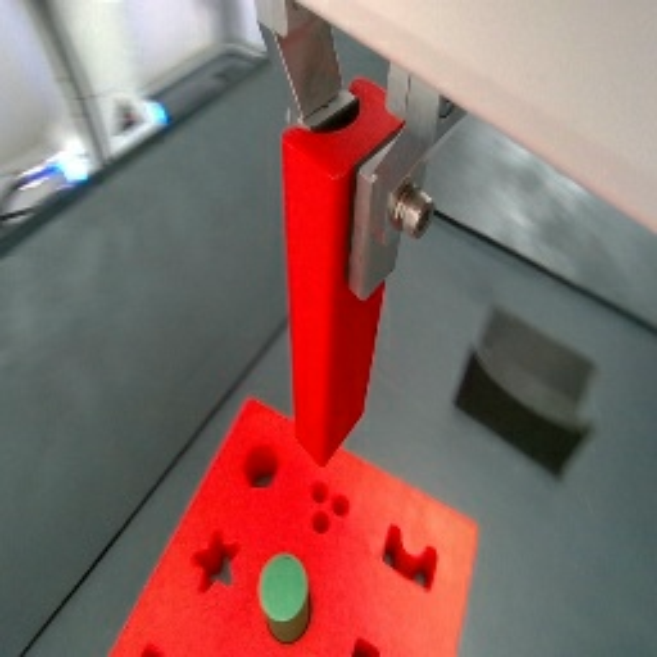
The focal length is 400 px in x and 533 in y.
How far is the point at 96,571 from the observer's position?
371 mm

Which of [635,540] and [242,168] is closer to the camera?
[635,540]

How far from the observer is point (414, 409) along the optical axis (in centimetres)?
45.6

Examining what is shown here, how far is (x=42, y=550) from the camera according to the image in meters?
0.348

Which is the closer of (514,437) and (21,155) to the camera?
(514,437)

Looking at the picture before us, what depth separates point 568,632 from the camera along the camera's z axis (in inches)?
13.56

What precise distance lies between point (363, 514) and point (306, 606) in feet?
0.274

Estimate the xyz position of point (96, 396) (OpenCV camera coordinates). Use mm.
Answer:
(-213, 46, 378)

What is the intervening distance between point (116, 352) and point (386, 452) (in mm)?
284

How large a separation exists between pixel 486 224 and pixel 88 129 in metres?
0.566

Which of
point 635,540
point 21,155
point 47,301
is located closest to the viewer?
point 47,301

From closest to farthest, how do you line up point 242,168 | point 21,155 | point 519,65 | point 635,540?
point 519,65 → point 635,540 → point 242,168 → point 21,155

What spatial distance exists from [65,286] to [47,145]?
50.8 cm

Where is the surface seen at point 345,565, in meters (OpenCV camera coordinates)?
(0.020, 0.143, 0.325)

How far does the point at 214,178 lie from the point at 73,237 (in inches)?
6.14

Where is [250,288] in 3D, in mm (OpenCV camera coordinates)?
(-84, -38, 483)

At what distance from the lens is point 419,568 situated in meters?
0.349

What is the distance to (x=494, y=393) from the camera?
41.2 centimetres

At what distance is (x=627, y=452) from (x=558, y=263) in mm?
208

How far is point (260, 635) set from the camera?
0.301 m

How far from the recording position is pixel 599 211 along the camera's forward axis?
1.744 ft

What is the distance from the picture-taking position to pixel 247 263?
483mm
